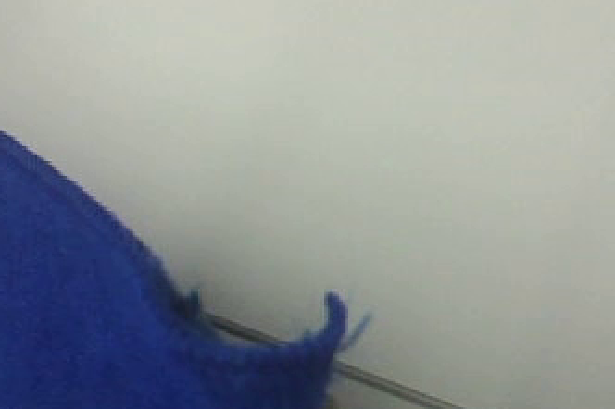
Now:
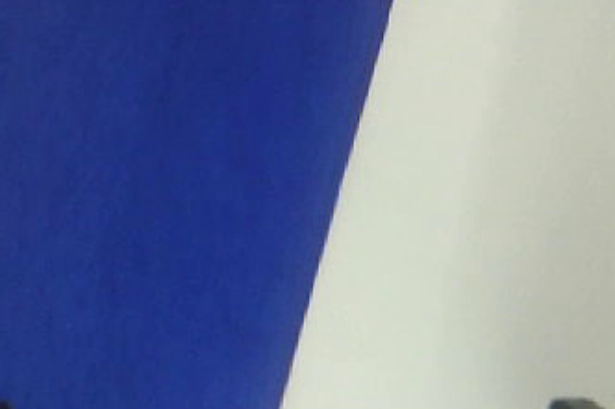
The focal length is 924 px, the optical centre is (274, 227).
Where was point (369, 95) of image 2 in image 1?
out of view
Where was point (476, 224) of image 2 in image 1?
out of view
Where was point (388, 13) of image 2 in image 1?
out of view
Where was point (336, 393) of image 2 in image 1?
out of view
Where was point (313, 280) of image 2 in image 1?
out of view
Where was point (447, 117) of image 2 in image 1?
out of view
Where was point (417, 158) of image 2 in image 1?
out of view
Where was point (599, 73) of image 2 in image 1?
out of view
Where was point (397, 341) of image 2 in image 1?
out of view
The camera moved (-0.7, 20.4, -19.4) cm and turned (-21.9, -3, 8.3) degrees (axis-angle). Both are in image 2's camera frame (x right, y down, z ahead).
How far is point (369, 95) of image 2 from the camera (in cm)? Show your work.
In image 1: out of view, so can't triangulate
Estimated depth ≈ 42.4 cm
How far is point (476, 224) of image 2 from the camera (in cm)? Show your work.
In image 1: out of view, so can't triangulate
Estimated depth ≈ 41.1 cm
